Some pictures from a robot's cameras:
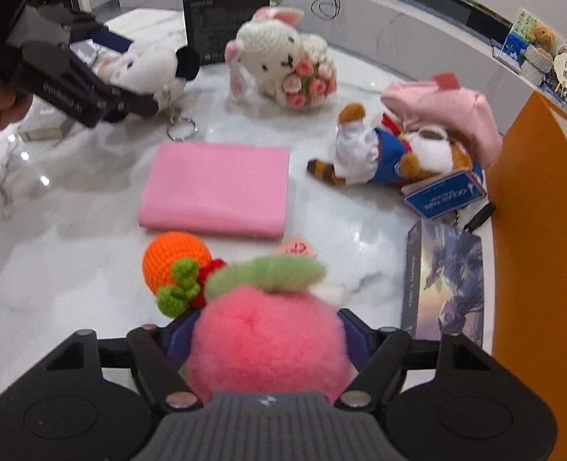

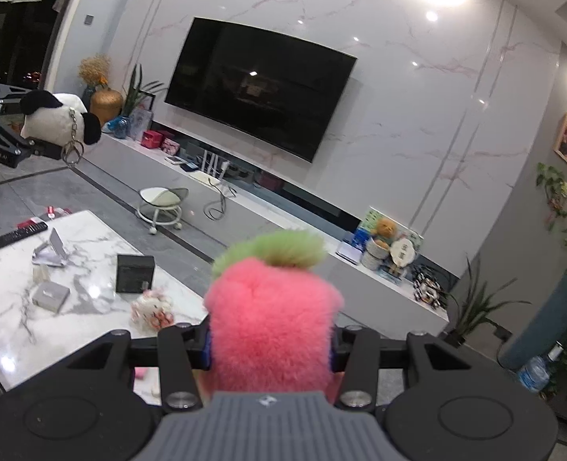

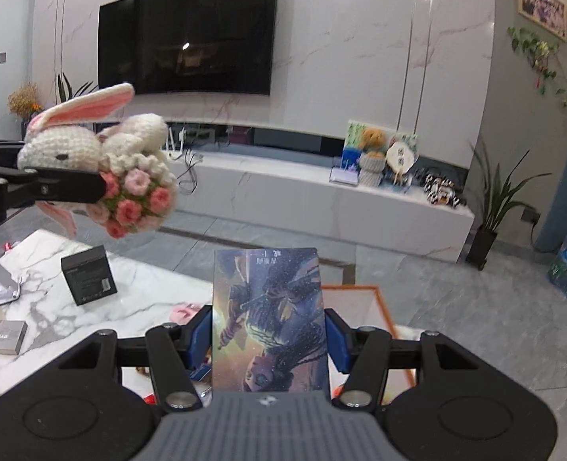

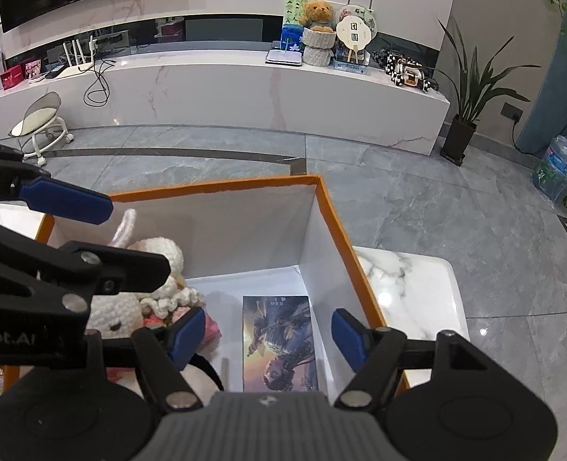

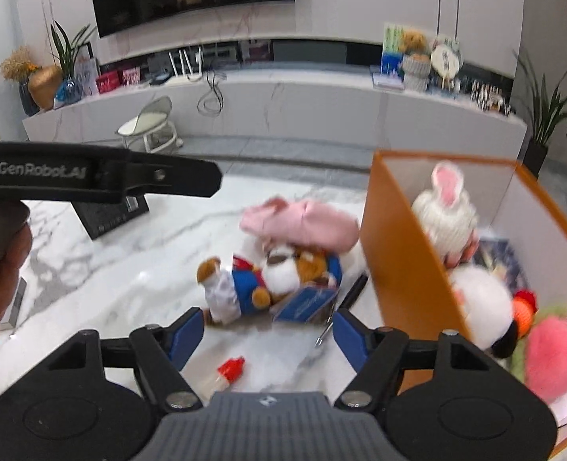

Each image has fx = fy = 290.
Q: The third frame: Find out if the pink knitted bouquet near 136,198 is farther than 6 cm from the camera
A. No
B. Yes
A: B.
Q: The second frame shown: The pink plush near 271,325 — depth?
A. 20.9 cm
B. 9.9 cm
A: B.
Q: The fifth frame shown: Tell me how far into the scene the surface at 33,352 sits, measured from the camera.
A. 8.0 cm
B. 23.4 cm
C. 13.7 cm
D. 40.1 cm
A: B.
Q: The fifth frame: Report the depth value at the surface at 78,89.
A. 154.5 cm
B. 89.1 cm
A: A.
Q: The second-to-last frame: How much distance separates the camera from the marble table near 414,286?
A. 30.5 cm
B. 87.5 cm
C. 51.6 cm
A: A.
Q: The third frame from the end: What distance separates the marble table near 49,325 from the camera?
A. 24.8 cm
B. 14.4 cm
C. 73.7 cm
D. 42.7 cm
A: D.
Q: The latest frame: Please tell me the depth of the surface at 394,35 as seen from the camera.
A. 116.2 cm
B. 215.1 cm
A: A.
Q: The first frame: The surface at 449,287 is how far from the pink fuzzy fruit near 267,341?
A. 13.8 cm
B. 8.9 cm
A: A.
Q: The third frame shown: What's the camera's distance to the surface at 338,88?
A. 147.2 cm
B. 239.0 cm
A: A.
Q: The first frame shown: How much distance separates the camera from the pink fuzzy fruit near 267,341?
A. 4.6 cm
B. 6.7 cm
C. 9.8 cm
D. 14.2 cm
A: C.
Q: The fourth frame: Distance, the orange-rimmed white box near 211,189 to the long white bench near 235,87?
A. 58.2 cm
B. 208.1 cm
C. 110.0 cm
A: C.
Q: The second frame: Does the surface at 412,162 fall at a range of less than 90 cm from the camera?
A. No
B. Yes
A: A.
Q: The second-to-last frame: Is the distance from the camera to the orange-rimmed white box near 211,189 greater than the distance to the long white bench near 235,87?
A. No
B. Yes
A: A.
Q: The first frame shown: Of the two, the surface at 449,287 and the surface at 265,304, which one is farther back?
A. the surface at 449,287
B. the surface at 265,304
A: A.
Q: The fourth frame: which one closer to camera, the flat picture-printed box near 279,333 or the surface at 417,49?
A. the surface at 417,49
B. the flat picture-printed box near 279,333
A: B.
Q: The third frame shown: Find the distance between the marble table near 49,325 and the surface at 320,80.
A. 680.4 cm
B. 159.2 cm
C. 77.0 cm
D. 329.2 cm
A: B.
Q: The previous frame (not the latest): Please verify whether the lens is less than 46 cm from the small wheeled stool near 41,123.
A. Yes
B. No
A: B.
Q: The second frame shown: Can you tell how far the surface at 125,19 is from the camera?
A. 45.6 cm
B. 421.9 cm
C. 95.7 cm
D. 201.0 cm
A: D.
